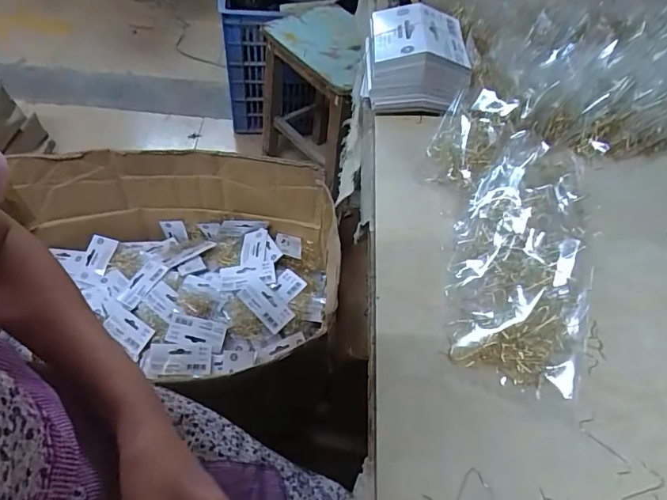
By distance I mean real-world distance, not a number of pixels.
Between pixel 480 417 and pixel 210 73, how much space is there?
1.75m

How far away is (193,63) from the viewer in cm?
180.2

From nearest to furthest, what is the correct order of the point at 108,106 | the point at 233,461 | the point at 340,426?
the point at 233,461, the point at 340,426, the point at 108,106

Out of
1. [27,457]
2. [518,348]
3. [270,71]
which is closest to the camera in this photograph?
[27,457]

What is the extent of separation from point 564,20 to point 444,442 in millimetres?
492

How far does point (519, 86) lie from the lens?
0.46 meters

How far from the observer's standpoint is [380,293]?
354 mm

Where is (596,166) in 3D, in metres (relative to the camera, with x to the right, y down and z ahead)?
(0.257, -0.082, 0.461)

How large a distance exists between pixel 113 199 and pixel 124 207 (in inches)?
1.07

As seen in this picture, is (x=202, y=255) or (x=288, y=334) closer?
(x=288, y=334)

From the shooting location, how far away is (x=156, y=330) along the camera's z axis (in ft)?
2.59

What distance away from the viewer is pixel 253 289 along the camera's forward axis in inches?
32.28

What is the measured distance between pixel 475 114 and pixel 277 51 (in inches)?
33.84

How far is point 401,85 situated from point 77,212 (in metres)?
0.70

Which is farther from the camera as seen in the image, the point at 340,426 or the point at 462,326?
the point at 340,426

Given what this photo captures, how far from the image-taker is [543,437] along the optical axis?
0.989 ft

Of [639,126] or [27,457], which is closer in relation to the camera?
[27,457]

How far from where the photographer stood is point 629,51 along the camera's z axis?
50.7 centimetres

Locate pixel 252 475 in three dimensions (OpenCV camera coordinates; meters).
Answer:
(-0.080, 0.222, 0.449)

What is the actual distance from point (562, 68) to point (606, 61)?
5.3 centimetres

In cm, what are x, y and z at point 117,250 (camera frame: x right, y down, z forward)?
(-44.1, 0.1, 91.4)

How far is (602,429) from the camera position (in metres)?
0.31

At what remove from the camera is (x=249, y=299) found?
0.81 m
